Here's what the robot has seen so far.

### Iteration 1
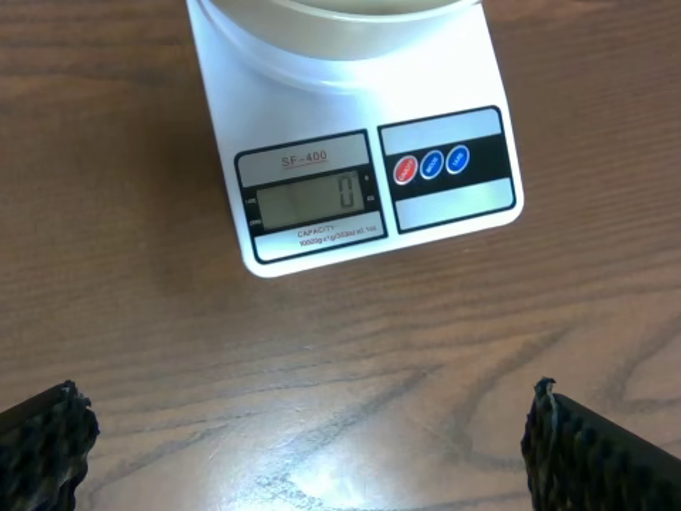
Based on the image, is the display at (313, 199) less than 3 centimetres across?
yes

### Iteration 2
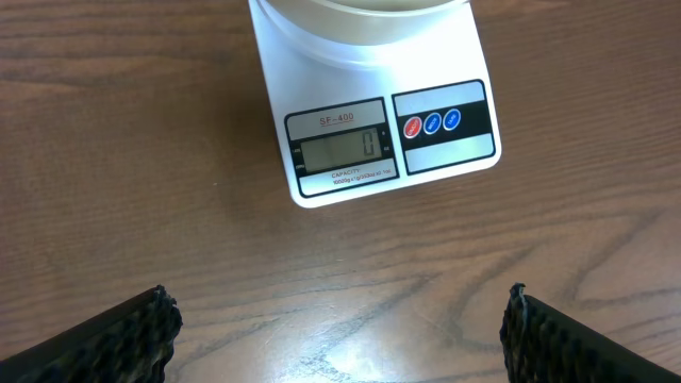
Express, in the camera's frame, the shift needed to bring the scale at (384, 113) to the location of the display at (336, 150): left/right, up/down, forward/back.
3.2 centimetres left, 2.5 centimetres down, 0.4 centimetres back

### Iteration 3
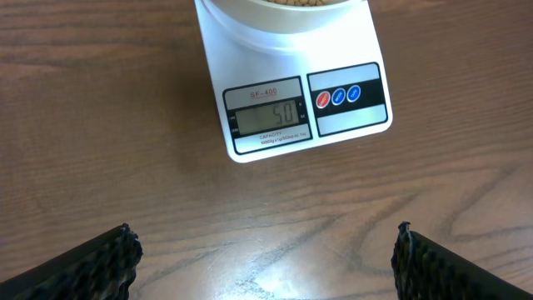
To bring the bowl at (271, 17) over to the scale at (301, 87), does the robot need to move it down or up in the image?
down
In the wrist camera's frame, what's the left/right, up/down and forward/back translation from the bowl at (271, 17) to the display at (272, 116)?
0.2 centimetres right, 5.1 centimetres down, 6.7 centimetres forward
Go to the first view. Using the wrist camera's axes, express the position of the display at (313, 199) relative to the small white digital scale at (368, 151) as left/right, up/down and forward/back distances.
2.7 centimetres left, 2.5 centimetres down, 0.4 centimetres back
